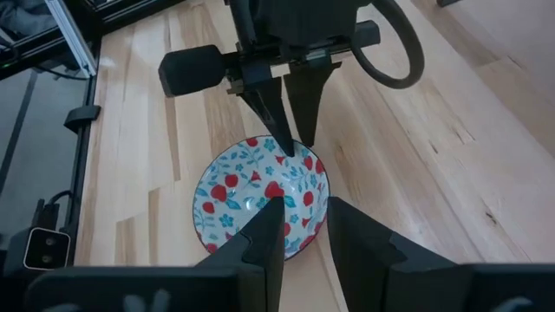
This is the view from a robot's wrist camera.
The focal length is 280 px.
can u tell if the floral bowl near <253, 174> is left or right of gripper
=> Left, that's it.
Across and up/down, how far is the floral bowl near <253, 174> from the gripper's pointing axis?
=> It's 35 mm left and 60 mm down in the gripper's frame.
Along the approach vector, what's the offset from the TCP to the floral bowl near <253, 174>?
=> Around 163 mm forward.
